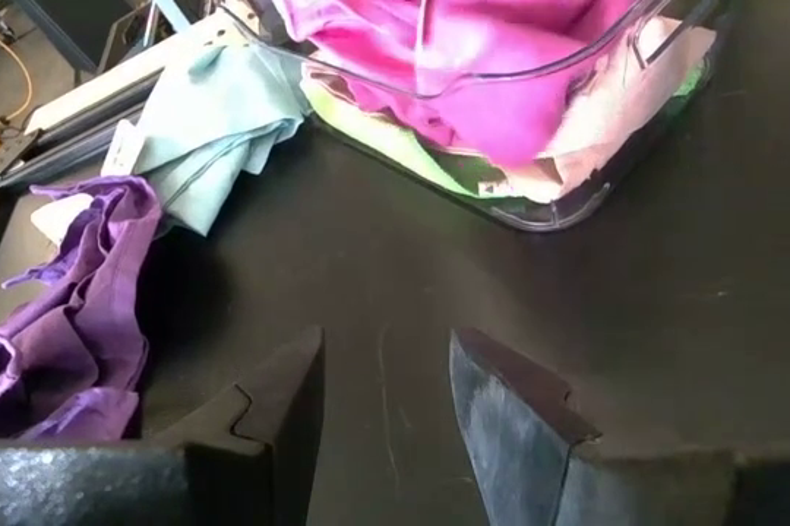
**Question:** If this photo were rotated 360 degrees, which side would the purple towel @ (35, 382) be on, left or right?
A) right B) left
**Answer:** B)

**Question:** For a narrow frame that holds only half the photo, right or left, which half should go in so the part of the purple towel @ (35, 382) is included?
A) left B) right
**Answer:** A)

